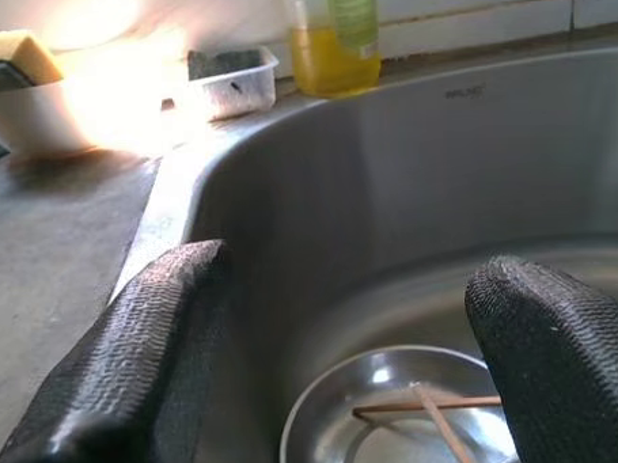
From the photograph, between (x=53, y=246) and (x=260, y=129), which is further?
(x=260, y=129)

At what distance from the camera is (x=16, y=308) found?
229 millimetres

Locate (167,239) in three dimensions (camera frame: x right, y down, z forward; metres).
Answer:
(-0.066, 0.004, 0.259)

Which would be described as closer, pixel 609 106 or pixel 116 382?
pixel 116 382

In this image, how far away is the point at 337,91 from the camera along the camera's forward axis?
0.43 m

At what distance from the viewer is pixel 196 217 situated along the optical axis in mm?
282

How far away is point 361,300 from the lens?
469mm

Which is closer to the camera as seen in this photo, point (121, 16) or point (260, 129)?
point (260, 129)

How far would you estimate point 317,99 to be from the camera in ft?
1.39

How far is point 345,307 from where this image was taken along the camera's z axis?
0.46 meters

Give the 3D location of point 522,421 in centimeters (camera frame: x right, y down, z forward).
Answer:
(3.2, 2.9, 8.4)

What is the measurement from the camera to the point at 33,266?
25.9cm

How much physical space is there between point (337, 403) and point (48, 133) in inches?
10.85

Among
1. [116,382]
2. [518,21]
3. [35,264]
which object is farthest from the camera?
[518,21]

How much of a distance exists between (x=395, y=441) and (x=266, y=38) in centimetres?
33.6

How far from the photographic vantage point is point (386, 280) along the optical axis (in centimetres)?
48.2

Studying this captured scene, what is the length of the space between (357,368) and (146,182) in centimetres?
21.1

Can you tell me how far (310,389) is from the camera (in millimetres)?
394

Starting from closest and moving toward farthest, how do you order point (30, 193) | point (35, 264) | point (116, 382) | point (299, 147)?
point (116, 382), point (35, 264), point (30, 193), point (299, 147)

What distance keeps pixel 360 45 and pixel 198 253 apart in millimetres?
353

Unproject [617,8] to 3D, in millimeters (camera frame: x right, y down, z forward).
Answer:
(275, -199, 481)

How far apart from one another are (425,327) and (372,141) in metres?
0.16

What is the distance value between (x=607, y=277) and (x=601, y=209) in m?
0.06
